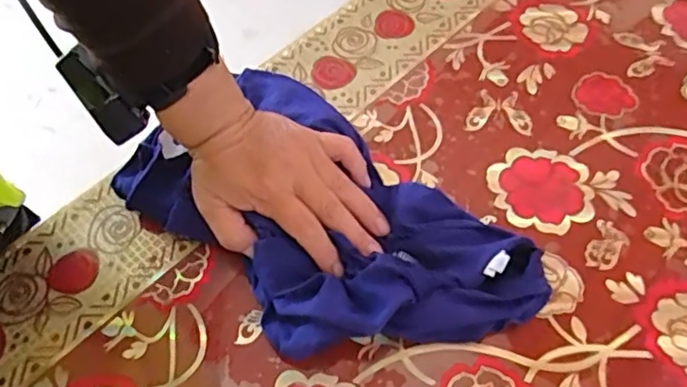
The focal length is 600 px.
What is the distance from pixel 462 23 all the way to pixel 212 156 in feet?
0.923

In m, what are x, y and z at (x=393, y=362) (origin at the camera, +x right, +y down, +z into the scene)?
(0.032, 0.110, 0.391)

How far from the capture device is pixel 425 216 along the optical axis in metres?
0.422

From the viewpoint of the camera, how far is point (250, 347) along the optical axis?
40.2cm

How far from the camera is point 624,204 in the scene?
17.77 inches

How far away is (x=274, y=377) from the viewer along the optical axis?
0.391m

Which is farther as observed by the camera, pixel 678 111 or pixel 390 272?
pixel 678 111

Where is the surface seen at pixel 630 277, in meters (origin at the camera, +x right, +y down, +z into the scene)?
(0.199, 0.058, 0.418)

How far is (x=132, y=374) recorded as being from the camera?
39.4 cm

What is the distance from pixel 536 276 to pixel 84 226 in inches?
12.94

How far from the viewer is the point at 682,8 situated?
1.832ft

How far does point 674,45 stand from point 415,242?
1.040ft

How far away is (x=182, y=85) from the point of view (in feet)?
1.292

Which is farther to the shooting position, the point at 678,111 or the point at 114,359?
the point at 678,111

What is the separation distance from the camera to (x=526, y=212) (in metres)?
0.449

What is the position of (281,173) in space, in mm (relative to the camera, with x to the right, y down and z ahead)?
(-43, -14, 415)

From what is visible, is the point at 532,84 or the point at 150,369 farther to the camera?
the point at 532,84

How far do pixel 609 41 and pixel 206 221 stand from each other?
0.393 meters

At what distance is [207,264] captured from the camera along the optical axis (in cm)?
43.4

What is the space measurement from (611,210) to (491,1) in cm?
24.0

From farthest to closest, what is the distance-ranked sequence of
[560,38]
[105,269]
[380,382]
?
[560,38] → [105,269] → [380,382]

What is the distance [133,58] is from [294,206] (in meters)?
0.139

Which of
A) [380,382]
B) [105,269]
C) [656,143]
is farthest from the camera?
[656,143]
